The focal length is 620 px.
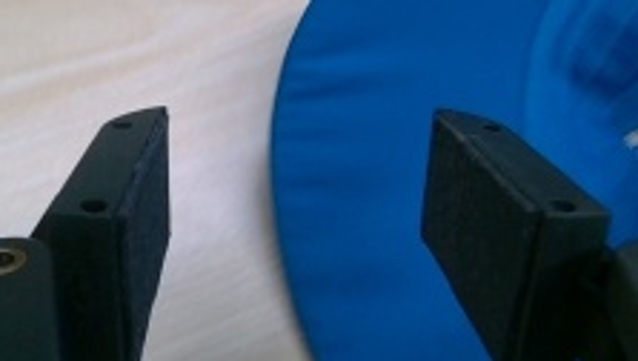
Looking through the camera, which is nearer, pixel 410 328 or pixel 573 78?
pixel 410 328

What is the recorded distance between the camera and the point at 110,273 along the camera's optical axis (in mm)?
76

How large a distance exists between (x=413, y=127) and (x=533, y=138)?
3.4 centimetres

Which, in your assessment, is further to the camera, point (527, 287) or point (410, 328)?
point (410, 328)

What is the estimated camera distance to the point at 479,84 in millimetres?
162

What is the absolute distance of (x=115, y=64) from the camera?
16.8 cm

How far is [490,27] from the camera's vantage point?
162mm

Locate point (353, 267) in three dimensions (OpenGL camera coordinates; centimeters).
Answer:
(0.7, -2.0, -14.6)

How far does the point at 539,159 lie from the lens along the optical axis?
0.301 ft

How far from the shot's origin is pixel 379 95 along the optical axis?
0.499 feet

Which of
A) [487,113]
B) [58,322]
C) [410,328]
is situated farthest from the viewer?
[487,113]

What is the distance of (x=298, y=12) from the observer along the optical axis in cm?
18.9

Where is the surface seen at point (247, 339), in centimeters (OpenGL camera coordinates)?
(-1.6, -3.5, -13.9)

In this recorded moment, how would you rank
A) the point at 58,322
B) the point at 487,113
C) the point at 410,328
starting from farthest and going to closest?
the point at 487,113 → the point at 410,328 → the point at 58,322

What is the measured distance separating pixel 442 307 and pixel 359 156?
0.131 feet

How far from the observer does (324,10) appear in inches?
5.69

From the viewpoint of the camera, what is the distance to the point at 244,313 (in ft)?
0.464

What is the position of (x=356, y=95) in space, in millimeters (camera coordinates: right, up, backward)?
(9, 20, -150)

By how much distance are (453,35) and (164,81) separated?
0.253 ft

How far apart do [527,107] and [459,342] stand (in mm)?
64

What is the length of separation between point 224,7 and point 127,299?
0.127 meters

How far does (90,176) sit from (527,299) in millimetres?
60

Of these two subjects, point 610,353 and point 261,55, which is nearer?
point 610,353
